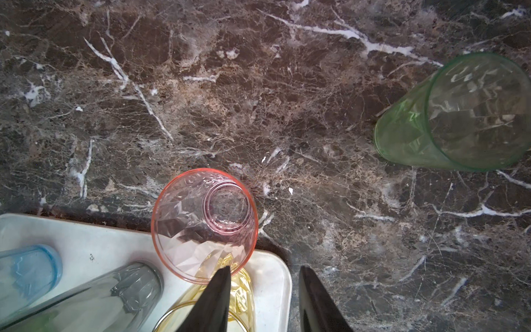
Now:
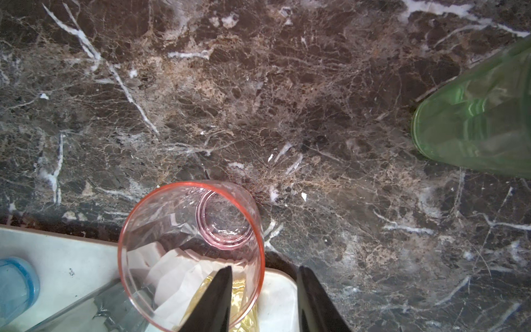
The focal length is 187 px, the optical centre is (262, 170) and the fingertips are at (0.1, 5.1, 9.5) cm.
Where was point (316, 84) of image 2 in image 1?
[299, 103]
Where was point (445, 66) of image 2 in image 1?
[396, 90]
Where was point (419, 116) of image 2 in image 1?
[378, 127]
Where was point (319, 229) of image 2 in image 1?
[303, 217]
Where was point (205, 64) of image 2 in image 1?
[212, 86]
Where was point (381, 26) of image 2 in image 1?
[347, 60]
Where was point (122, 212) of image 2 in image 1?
[138, 205]
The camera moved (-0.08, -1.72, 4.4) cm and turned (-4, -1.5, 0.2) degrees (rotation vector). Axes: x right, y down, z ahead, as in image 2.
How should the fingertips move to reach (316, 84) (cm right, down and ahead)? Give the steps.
In image 1: (299, 103)
Lens distortion: small
Corrected for the turn = (299, 103) rotated by (4, 1.5, -0.2) degrees = (305, 87)
Disparity in x = 305 - 316 = -11 px
Pixels from centre = 305 - 262 = 43 px
Depth = (focal length × move right - pixels from centre × move ahead) / disparity = (187 × (-0.08) - 43 × 4.4) / (-11) = (-14.96 - 189.2) / (-11) = -204.16 / (-11) = 18.6 cm
Right of the camera ≈ 5.3 cm
Down from the camera ≈ -8.0 cm
From the fingertips = (right, down, depth) - fingertips = (5.3, -8.0, 18.6) - (0.1, 5.1, 9.5) = (5.2, -13.1, 9.1) cm
Between the fingers? no
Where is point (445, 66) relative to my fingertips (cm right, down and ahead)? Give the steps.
In image 1: (396, 90)
Lens distortion: small
Corrected for the turn = (396, 90) rotated by (4, 1.5, -0.2) degrees = (408, 72)
Disparity in x = 408 - 445 = -37 px
Pixels from centre = 408 - 262 = 146 px
Depth = (focal length × move right - pixels from centre × move ahead) / disparity = (187 × (-0.08) - 146 × 4.4) / (-37) = (-14.96 - 642.4) / (-37) = -657.36 / (-37) = 17.8 cm
Right of the camera ≈ 17.4 cm
Down from the camera ≈ -9.3 cm
From the fingertips = (right, down, depth) - fingertips = (17.4, -9.3, 17.8) - (0.1, 5.1, 9.5) = (17.3, -14.4, 8.3) cm
Between the fingers? no
